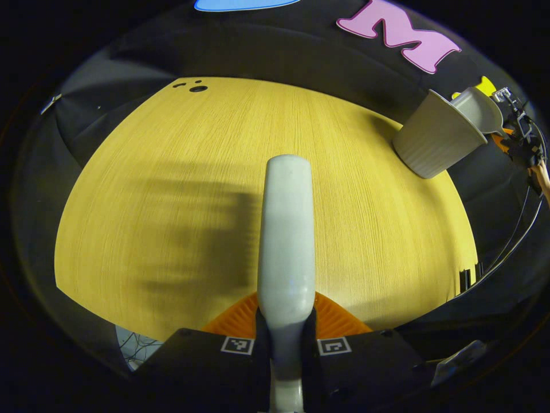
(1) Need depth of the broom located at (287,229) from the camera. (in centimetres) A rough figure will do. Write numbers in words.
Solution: eleven centimetres
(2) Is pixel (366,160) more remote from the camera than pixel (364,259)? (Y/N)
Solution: Y
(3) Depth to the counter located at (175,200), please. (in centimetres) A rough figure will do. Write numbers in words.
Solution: twenty-three centimetres
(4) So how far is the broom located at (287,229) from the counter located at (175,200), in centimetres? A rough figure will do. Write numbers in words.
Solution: eighteen centimetres
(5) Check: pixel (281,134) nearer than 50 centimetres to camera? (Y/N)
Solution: Y
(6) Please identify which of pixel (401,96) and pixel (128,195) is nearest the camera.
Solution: pixel (128,195)
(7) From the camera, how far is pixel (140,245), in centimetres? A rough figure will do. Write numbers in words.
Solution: nineteen centimetres
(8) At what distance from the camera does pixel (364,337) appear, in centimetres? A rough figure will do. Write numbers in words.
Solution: six centimetres
